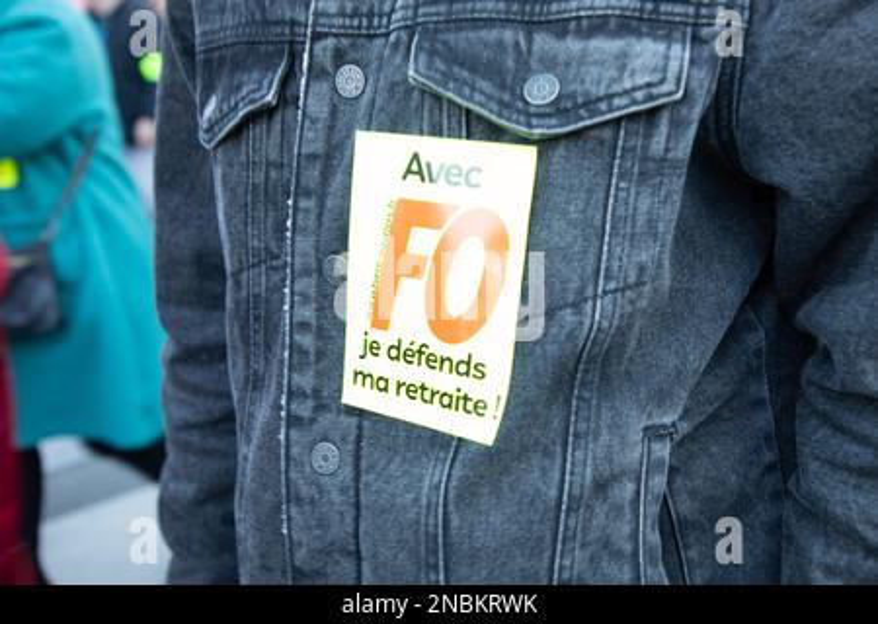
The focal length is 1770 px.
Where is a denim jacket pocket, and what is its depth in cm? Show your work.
Location: (580, 133)
Endpoints: (510, 24), (654, 266)
Apparent size = sqrt((654 - 510)^2 + (266 - 24)^2) = 282 px
Physical size ≈ 13.5 cm
Distance = focal length * physical size / apparent size = 1770 * 13.5 / 282 = 84.7 cm
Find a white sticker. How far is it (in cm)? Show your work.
Location: (436, 277)
Endpoints: (428, 426), (443, 141)
Apparent size = sqrt((443 - 428)^2 + (426 - 141)^2) = 285 px
Physical size ≈ 14.2 cm
Distance = focal length * physical size / apparent size = 1770 * 14.2 / 285 = 88.2 cm
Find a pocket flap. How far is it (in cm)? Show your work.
Location: (553, 71)
Endpoints: (408, 73), (687, 67)
Apparent size = sqrt((687 - 408)^2 + (73 - 67)^2) = 279 px
Physical size ≈ 13.4 cm
Distance = focal length * physical size / apparent size = 1770 * 13.4 / 279 = 85.0 cm
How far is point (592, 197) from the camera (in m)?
0.847
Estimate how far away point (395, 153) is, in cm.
88.0
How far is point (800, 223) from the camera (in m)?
0.854
